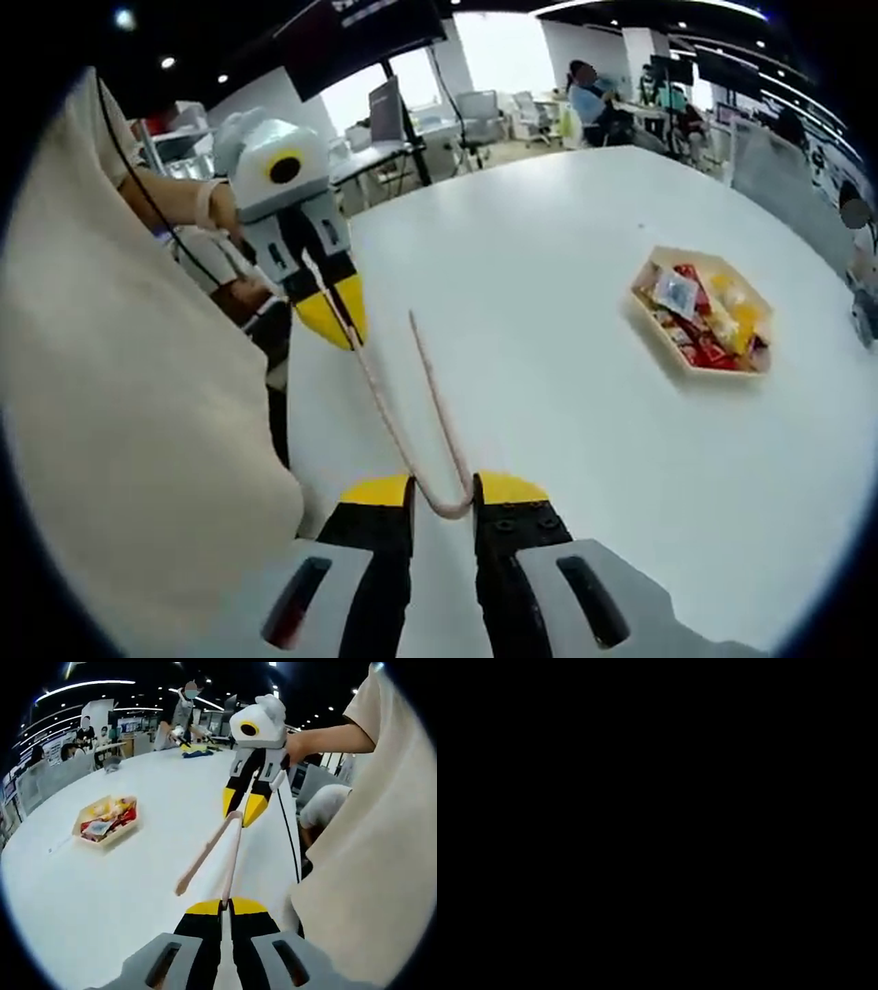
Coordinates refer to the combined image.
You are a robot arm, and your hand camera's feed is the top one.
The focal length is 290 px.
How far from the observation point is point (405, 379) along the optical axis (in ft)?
0.976

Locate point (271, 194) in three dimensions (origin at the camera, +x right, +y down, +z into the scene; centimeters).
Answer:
(-12.4, -10.2, 16.0)

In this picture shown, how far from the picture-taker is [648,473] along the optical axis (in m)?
0.173

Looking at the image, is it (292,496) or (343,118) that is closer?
(292,496)

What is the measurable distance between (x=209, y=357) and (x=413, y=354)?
22.0 cm

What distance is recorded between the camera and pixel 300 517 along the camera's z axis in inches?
8.07

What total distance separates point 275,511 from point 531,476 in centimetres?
21.5

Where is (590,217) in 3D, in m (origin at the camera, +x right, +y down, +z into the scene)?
(0.255, -0.214, 0.431)

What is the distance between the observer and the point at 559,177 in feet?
1.915

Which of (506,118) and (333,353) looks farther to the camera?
(506,118)

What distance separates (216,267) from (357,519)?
3.108ft

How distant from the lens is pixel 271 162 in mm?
136

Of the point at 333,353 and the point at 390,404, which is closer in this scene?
the point at 390,404

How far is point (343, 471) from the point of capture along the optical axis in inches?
9.58

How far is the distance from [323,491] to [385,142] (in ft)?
3.365

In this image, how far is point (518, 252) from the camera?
40.0cm

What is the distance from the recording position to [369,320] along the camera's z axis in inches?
14.83
